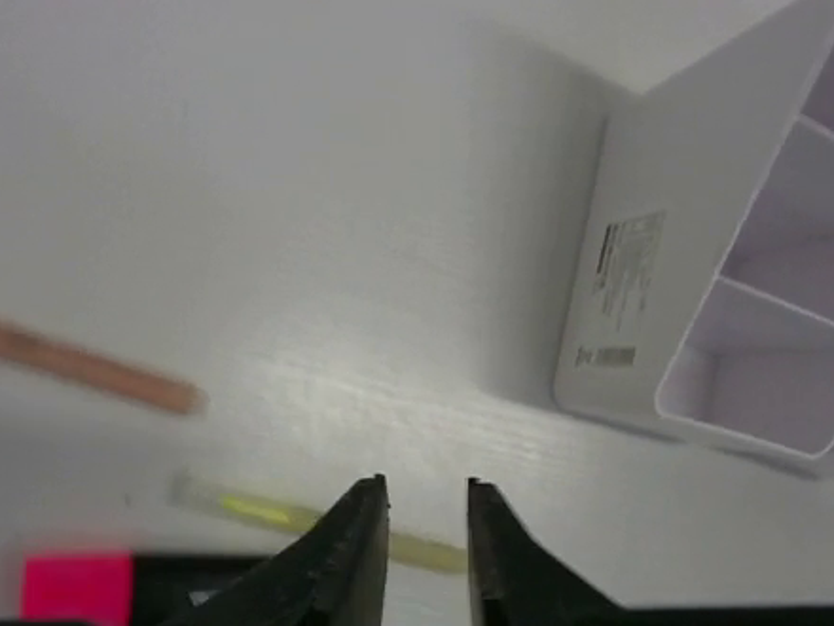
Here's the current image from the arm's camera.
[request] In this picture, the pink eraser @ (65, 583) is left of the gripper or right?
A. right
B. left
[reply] B
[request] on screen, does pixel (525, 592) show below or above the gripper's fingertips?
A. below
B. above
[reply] A
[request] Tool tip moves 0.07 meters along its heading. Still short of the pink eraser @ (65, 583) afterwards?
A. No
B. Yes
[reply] A
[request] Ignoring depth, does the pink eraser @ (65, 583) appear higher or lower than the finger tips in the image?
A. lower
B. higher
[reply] A
